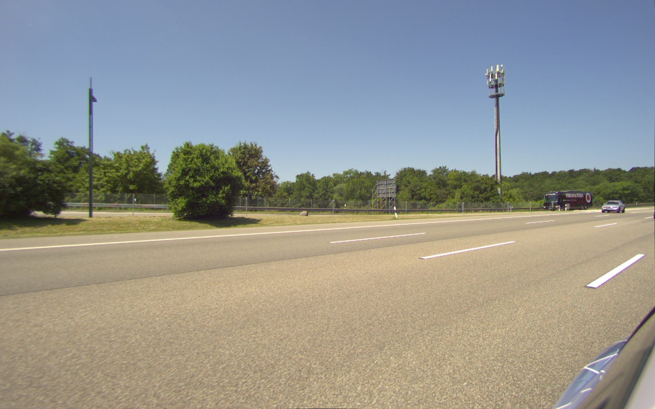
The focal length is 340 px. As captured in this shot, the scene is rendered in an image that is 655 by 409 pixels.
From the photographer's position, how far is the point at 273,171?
147 feet

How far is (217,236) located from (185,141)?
13.2 meters

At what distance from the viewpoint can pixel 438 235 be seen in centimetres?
1439

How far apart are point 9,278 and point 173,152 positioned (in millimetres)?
19181

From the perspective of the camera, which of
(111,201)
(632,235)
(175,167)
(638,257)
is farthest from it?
(111,201)

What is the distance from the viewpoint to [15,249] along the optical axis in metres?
9.29

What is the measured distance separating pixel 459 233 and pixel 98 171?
146ft

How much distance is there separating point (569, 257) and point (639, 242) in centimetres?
622

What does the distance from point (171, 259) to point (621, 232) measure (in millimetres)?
19448

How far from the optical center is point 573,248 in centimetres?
1077

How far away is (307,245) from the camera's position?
10749 mm

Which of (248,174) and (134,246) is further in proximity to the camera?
(248,174)

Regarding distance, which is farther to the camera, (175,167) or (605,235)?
(175,167)

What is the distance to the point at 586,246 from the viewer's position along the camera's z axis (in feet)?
36.5

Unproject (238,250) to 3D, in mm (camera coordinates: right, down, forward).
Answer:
(-2370, 1359, 9556)

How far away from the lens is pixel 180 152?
77.8ft

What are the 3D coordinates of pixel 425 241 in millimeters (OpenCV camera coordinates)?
(3733, 1424, 12343)

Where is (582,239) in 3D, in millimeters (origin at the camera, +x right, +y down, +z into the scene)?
(10141, 1469, 13258)

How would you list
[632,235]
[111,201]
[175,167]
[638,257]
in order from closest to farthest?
[638,257] → [632,235] → [175,167] → [111,201]

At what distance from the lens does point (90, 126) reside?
2322 centimetres

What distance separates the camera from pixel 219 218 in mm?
24691

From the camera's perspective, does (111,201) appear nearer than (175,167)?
No

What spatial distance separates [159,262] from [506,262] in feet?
26.9
